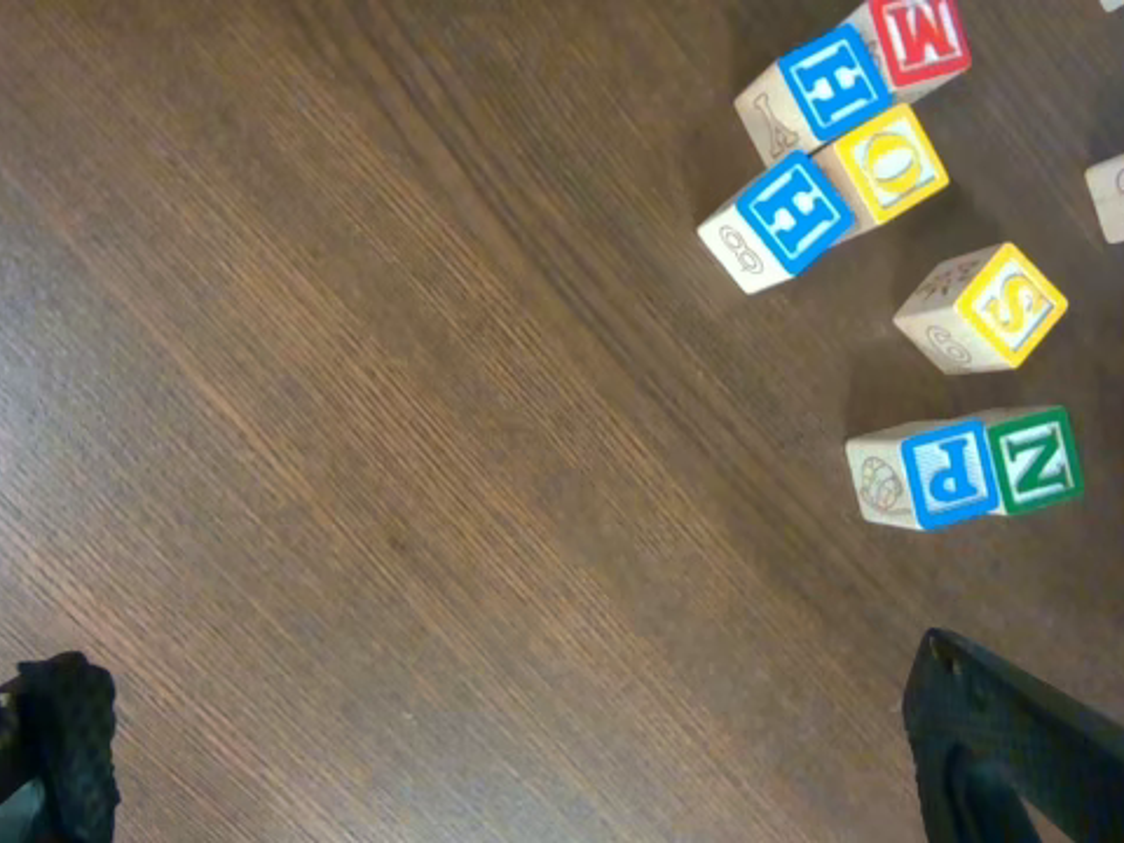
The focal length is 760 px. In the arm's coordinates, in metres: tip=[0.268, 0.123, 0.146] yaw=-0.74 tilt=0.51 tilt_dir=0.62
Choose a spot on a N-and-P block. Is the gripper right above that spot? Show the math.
N-and-P block: at (958, 464)
Where the gripper would land: (425, 546)
Error right in the picture ≈ 0.168 m
Error up in the picture ≈ 0.028 m
Picture right, in the arm's axes = (cos(yaw), sin(yaw)) = (cos(-0.74), sin(-0.74)) = (0.738, -0.674)
Picture up, in the arm's axes = (-sin(yaw), cos(yaw)) = (0.674, 0.738)
Move = error right × picture right + error up × picture up = 0.168 × (0.738, -0.674) + 0.028 × (0.674, 0.738) = (0.143, -0.093) m
New position = tip + move = (0.268, 0.123) + (0.143, -0.093) = (0.411, 0.030) m
Length of the move = √(0.143² + (-0.093)²) = 0.171 m
Lined up (within 0.02 m)? 0.171 ≥ 0.02, so no
